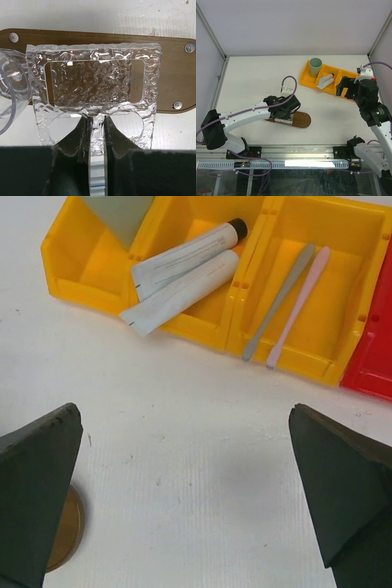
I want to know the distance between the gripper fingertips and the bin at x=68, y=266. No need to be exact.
Close to 37 centimetres.
